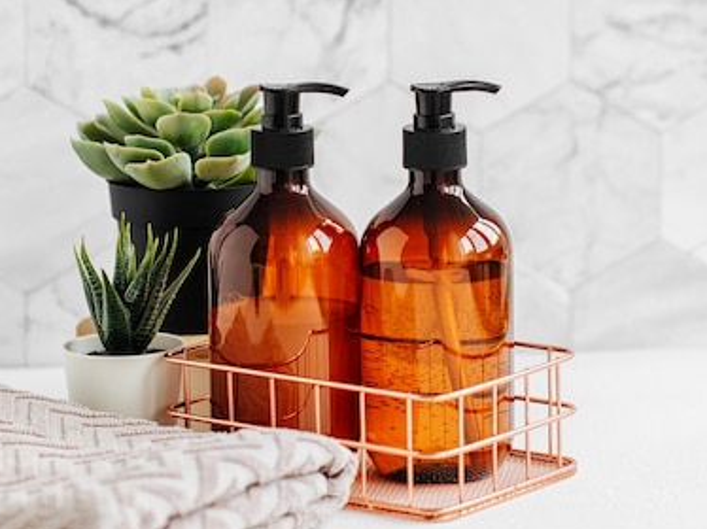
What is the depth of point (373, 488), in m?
1.251
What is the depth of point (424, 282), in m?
1.239
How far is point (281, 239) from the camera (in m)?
1.254
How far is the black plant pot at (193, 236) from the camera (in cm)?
138.1
